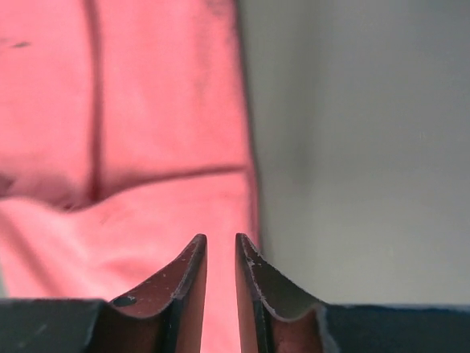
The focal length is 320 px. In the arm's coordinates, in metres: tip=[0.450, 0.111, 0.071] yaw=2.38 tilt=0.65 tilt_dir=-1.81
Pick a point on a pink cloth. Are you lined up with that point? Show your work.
Pink cloth: at (111, 153)
Going straight down, the gripper lands at: (248, 206)
Offset right in the image ≈ -0.090 m
Offset up in the image ≈ 0.028 m
Image right, in the arm's axes = (cos(yaw), sin(yaw)) = (cos(2.38), sin(2.38)) = (-0.724, 0.690)
Image up, in the arm's axes = (-sin(yaw), cos(yaw)) = (-0.690, -0.724)
Move = offset right × image right + offset up × image up = -0.090 × (-0.724, 0.690) + 0.028 × (-0.690, -0.724) = (0.046, -0.082) m
Goal = tip + move = (0.450, 0.111) + (0.046, -0.082) = (0.496, 0.029) m
Distance to move = √(0.046² + (-0.082)²) = 0.094 m
Lined up (within 0.02 m)? 0.094 ≥ 0.02, so no
